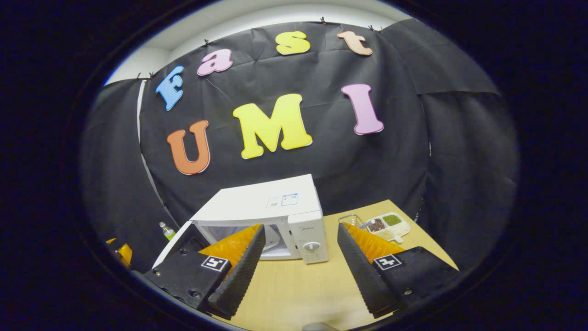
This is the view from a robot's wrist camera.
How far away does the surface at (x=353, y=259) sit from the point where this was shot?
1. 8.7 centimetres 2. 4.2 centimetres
1.

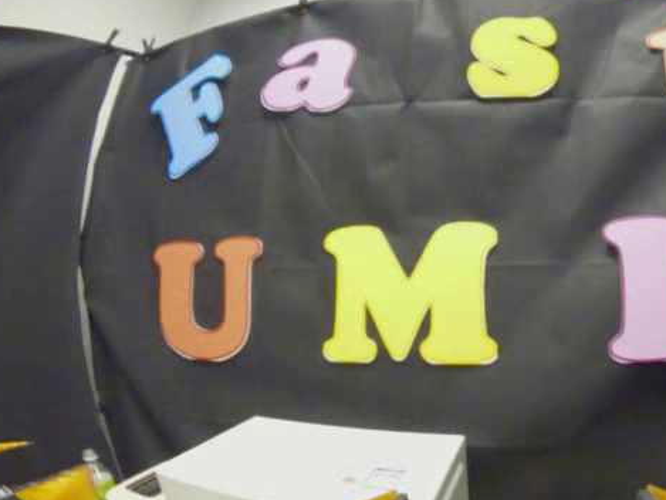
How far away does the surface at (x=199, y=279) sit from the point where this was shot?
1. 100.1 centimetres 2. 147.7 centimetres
1.

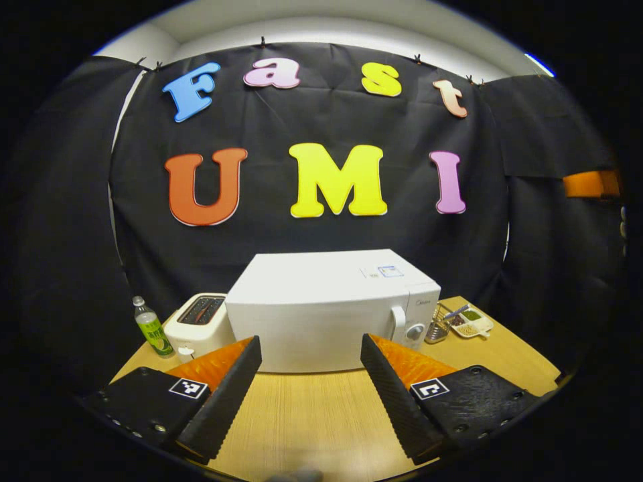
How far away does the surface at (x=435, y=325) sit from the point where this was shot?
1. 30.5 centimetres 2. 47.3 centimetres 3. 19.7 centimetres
2.

